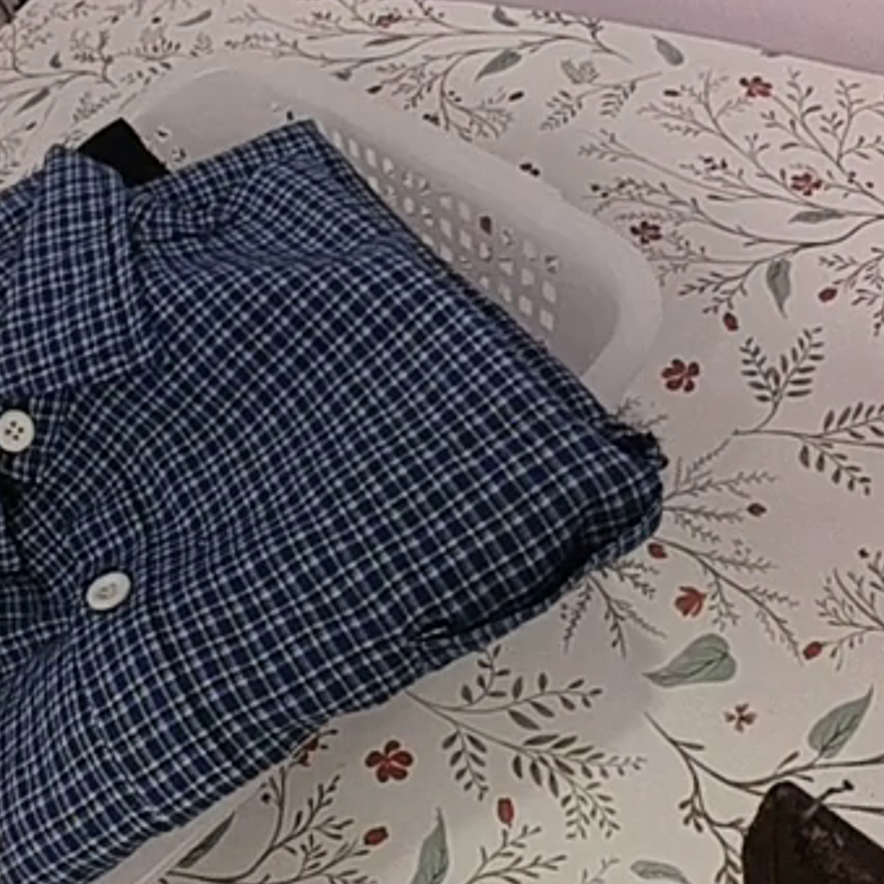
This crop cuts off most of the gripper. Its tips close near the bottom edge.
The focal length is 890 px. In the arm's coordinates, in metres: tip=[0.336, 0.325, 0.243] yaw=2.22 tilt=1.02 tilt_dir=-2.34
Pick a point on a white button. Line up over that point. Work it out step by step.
White button: pixel (16, 431)
Where the gripper would land: (531, 876)
Gap right in the picture ≈ -0.126 m
Gap up in the picture ≈ 0.123 m
Picture right, in the arm's axes = (cos(yaw), sin(yaw)) = (cos(2.22), sin(2.22)) = (-0.605, 0.797)
Picture up, in the arm's axes = (-sin(yaw), cos(yaw)) = (-0.797, -0.605)
Move = gap right · picture right + gap up · picture up = -0.126 · (-0.605, 0.797) + 0.123 · (-0.797, -0.605) = (-0.022, -0.175) m
New position = tip + move = (0.336, 0.325) + (-0.022, -0.175) = (0.314, 0.150) m
Distance to move = √((-0.022)² + (-0.175)²) = 0.176 m
Already lined up (within 0.02 m)? 0.176 ≥ 0.02, so no
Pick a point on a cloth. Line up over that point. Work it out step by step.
Cloth: pixel (301, 475)
Where the gripper would land: (531, 876)
Gap right in the picture ≈ -0.036 m
Gap up in the picture ≈ 0.096 m
Picture right, in the arm's axes = (cos(yaw), sin(yaw)) = (cos(2.22), sin(2.22)) = (-0.605, 0.797)
Picture up, in the arm's axes = (-sin(yaw), cos(yaw)) = (-0.797, -0.605)
Move = gap right · picture right + gap up · picture up = -0.036 · (-0.605, 0.797) + 0.096 · (-0.797, -0.605) = (-0.055, -0.087) m
New position = tip + move = (0.336, 0.325) + (-0.055, -0.087) = (0.281, 0.238) m
Distance to move = √((-0.055)² + (-0.087)²) = 0.103 m
Already lined up (within 0.02 m)? 0.103 ≥ 0.02, so no
